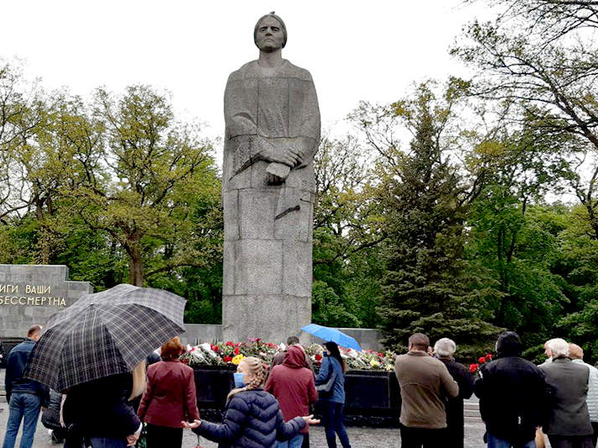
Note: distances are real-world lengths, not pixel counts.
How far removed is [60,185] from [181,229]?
6.84 m

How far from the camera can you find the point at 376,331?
28596 mm

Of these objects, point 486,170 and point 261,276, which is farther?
point 486,170

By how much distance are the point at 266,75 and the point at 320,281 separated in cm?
2266

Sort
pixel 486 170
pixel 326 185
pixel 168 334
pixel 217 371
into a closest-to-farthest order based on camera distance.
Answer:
pixel 168 334, pixel 217 371, pixel 486 170, pixel 326 185

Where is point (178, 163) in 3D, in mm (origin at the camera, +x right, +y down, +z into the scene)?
(-6321, -3182, 36748)

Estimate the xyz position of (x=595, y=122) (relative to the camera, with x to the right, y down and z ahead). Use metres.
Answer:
(6.70, -2.30, 15.89)

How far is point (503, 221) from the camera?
3384cm

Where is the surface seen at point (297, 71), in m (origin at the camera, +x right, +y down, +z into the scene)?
(-0.04, -3.20, 14.64)

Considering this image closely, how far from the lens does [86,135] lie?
116 feet

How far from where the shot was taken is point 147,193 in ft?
116

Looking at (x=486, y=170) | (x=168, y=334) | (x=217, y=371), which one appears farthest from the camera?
(x=486, y=170)

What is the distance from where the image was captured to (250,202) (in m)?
14.1

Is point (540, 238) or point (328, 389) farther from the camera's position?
point (540, 238)

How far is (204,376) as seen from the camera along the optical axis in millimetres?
12546

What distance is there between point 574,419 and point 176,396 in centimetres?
428

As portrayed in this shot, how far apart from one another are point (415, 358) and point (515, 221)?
28.2m

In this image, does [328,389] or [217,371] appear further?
[217,371]

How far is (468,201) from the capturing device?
109ft

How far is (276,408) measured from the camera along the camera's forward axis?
547cm

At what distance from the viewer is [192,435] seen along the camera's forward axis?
11.7m

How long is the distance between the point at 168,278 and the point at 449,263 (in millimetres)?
15968

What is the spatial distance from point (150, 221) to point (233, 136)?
19.7 meters
